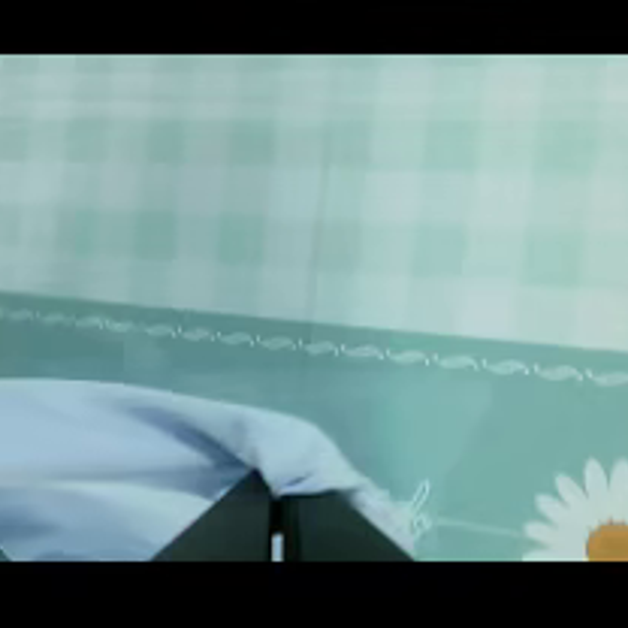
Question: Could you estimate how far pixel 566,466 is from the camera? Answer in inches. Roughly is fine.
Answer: 19 inches

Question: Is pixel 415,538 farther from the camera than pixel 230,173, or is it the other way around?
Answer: Pixel 230,173

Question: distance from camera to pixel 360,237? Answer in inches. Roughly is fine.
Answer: 21 inches

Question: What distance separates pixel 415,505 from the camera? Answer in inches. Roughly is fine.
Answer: 20 inches

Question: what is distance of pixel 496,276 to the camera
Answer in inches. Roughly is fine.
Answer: 20 inches

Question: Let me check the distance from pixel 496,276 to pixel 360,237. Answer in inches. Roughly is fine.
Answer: 4 inches

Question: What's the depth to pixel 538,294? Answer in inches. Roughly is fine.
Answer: 20 inches

